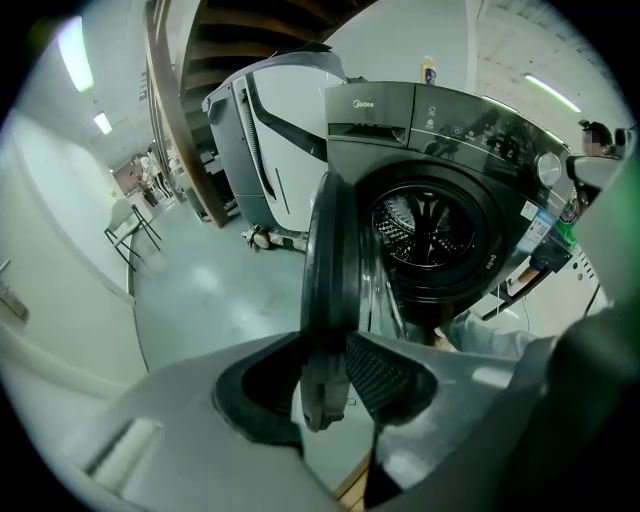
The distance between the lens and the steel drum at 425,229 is 27.7 in.
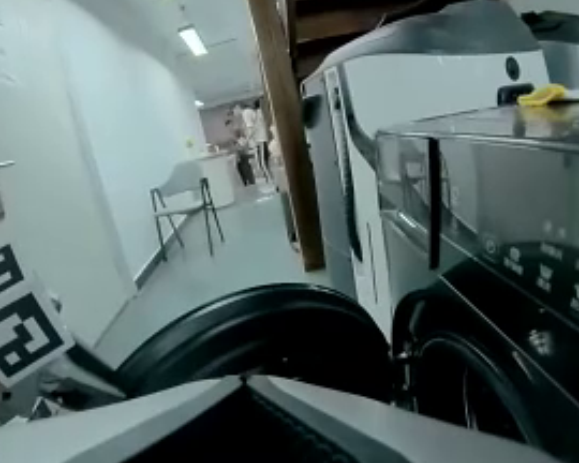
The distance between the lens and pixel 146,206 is 99.0 in.
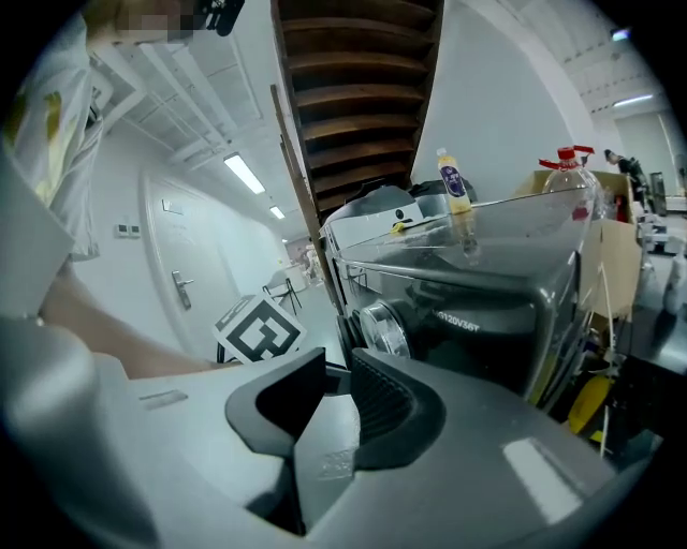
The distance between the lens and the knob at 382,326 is 4.3 in.
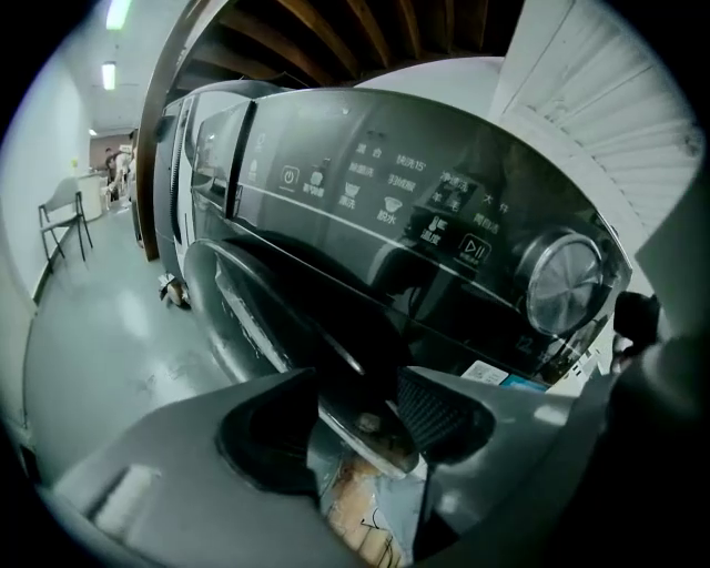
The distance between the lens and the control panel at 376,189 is 3.5 in.
